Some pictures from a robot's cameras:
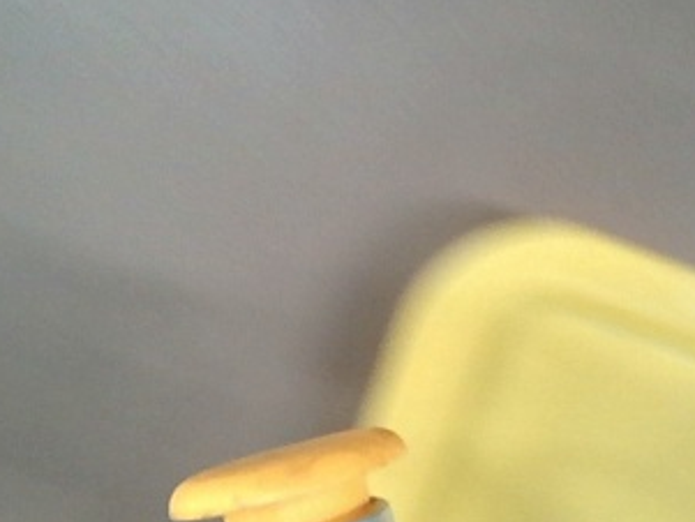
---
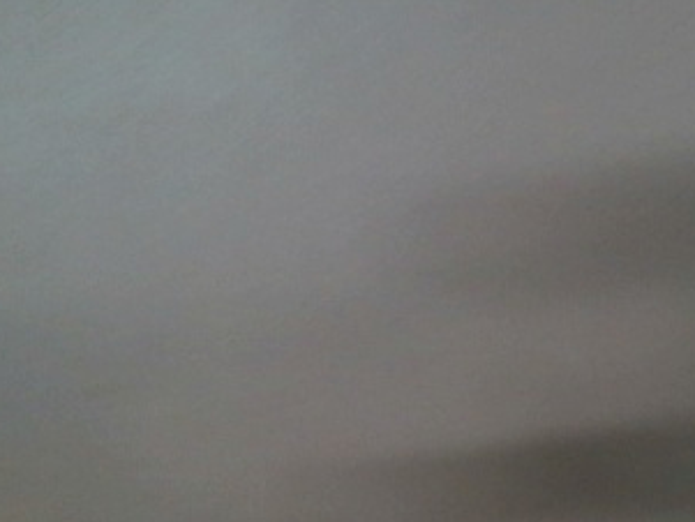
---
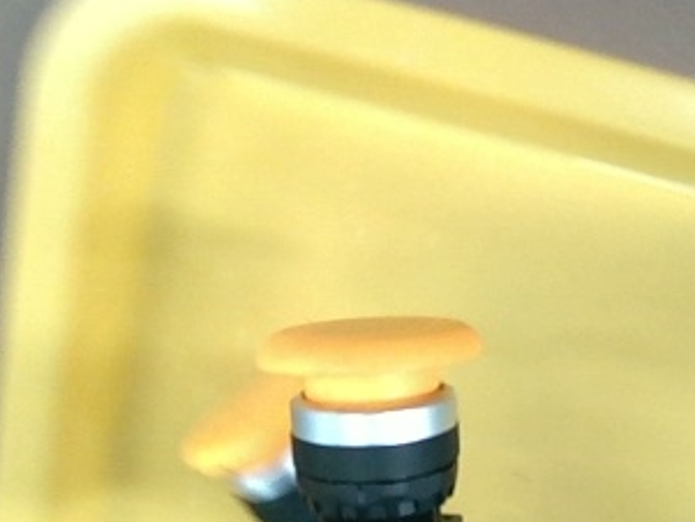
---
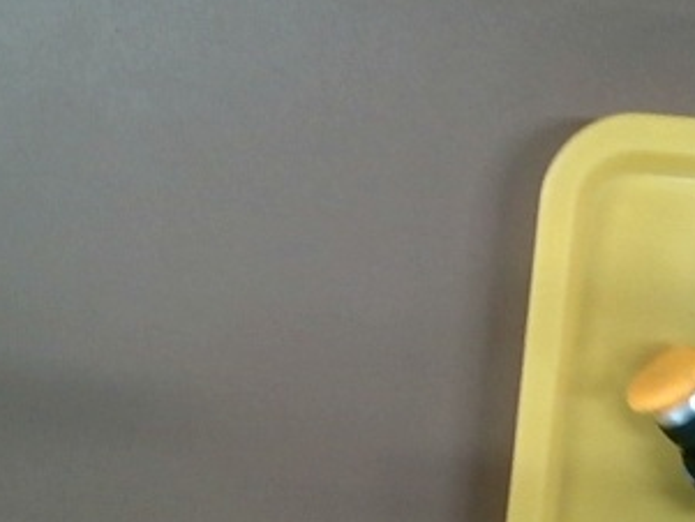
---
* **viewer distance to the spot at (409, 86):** 38 cm.
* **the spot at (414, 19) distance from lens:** 38 cm.
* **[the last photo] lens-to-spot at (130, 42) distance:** 40 cm.
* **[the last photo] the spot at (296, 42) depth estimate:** 39 cm.
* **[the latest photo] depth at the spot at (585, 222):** 37 cm.
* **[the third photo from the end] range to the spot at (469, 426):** 26 cm.
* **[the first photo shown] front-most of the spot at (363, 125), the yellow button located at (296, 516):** The yellow button located at (296, 516).
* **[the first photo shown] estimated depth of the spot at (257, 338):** 25 cm.
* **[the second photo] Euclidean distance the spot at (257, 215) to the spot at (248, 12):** 6 cm.
